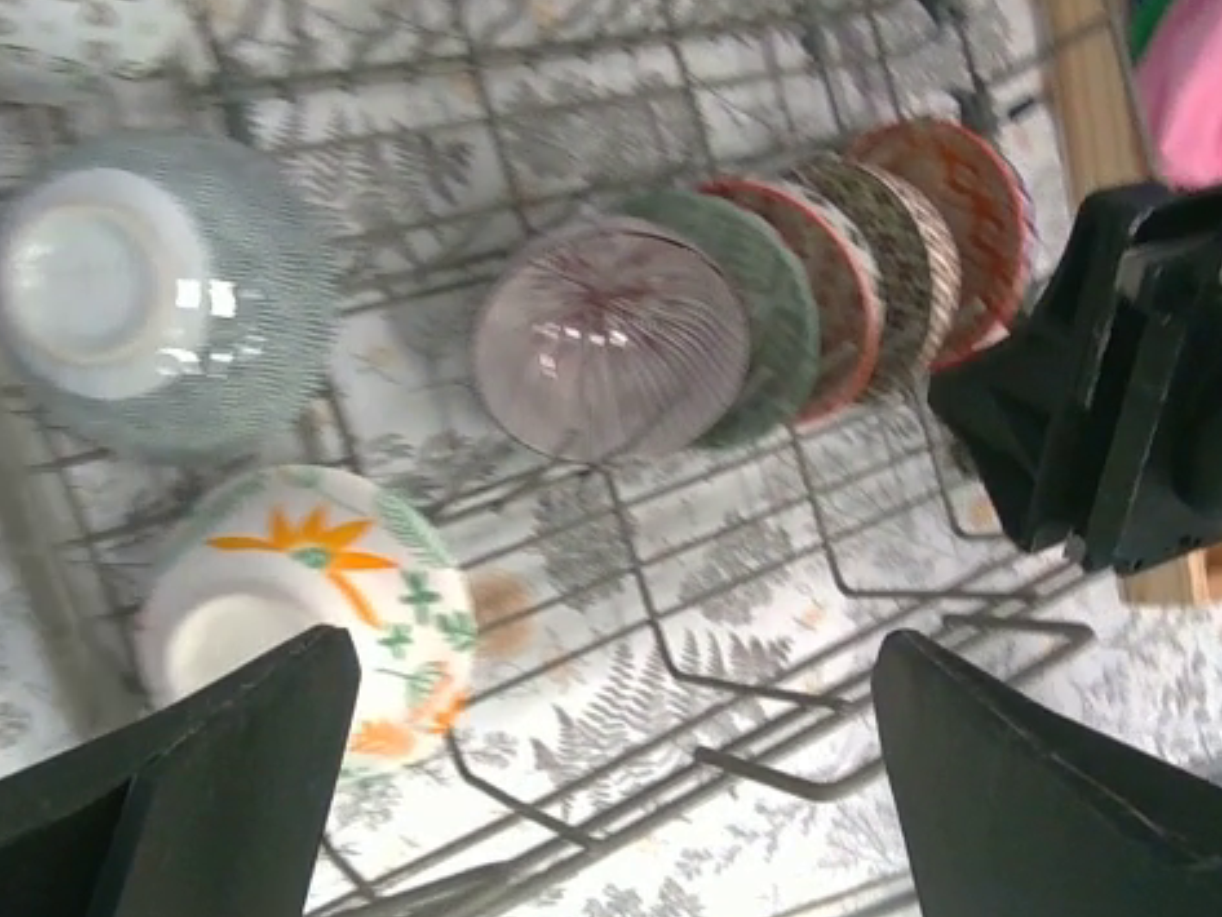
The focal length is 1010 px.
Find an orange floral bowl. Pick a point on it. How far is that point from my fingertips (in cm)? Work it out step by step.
Where the fingertips would meet: at (611, 647), depth ≈ 14.9 cm
Orange floral bowl: at (282, 551), depth ≈ 32.0 cm
Ahead = object depth - fingertip depth = 32.0 - 14.9 = 17.1 cm
Right of the fingertips ≈ -10.9 cm
Down from the fingertips ≈ -0.9 cm
Total distance = √(ahead² + right² + down²) = √(17.1² + (-10.9)² + (-0.9)²) = 20.3 cm
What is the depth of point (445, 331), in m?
0.467
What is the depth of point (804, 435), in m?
0.558
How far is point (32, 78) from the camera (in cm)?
33.0
